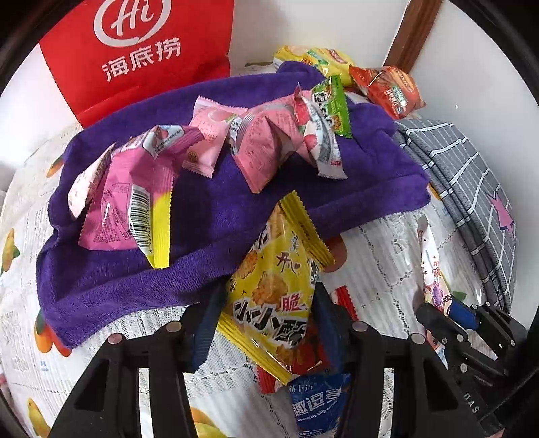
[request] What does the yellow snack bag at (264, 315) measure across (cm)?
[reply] Roughly 3.9 cm.
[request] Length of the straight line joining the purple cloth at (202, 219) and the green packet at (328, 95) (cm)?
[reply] My estimate is 17.1 cm.
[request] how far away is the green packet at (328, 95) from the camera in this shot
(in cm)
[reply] Roughly 16.8 cm.
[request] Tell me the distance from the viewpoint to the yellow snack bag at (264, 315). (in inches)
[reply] The yellow snack bag at (264, 315) sits about 3.4 in away.
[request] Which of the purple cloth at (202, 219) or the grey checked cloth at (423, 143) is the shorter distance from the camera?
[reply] The purple cloth.
